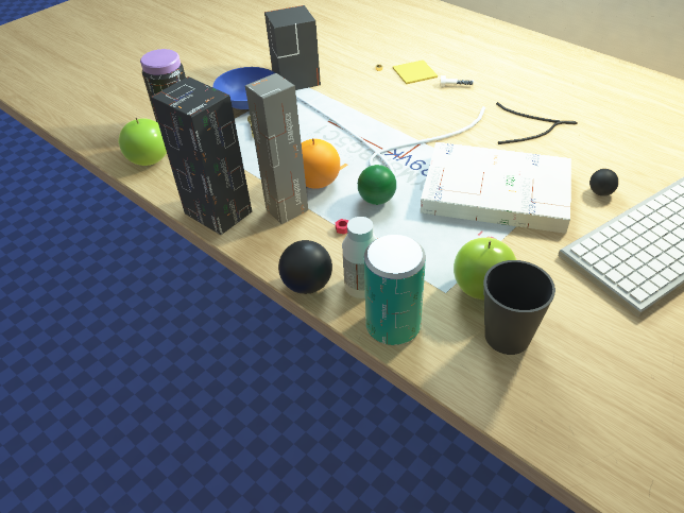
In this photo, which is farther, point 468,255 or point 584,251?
point 584,251

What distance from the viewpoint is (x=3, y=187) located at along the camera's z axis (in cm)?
241.0

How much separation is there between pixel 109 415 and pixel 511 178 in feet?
4.23

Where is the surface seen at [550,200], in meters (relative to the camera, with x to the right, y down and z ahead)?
(0.290, -0.078, 0.862)

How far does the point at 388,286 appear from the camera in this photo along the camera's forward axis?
65.7 centimetres

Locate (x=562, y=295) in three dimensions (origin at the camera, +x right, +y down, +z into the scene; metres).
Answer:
(0.275, 0.049, 0.774)

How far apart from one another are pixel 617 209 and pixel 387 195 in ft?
1.08

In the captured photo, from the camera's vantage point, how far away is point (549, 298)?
66.3 cm

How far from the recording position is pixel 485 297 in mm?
675

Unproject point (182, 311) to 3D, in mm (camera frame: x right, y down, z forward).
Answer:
(-485, 168, 1941)

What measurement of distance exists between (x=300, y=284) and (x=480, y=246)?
0.22 m

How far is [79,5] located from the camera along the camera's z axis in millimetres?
1429

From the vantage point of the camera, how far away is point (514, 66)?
1.18 meters

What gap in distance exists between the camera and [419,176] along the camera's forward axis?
951 millimetres

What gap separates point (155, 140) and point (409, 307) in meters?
0.50

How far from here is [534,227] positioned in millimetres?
858

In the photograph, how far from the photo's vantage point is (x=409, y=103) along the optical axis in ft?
3.60

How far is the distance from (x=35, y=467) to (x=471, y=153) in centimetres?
134.6

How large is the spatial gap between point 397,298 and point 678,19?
804 millimetres
